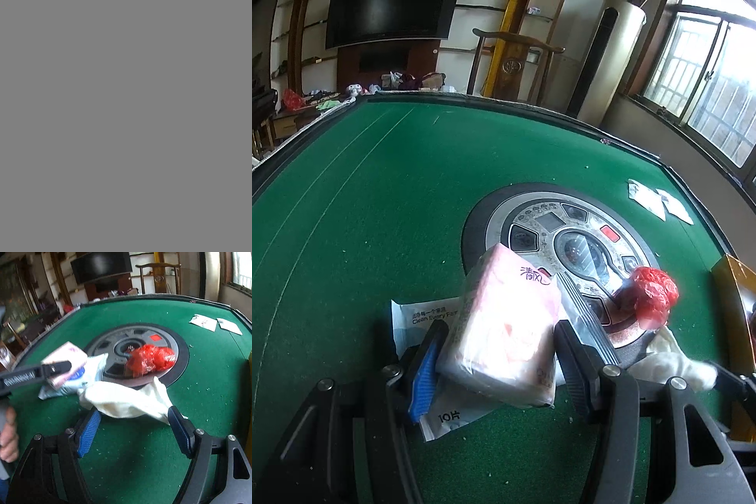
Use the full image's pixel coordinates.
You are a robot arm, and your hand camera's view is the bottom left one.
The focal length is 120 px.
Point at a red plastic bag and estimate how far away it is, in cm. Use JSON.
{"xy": [151, 360], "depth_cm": 15.9}
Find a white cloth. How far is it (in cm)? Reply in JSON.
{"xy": [126, 399], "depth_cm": 12.3}
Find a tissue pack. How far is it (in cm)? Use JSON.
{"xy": [67, 352], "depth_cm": 17.9}
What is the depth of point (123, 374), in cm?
19.3
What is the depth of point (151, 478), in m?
0.097
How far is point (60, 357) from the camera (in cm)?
17.2
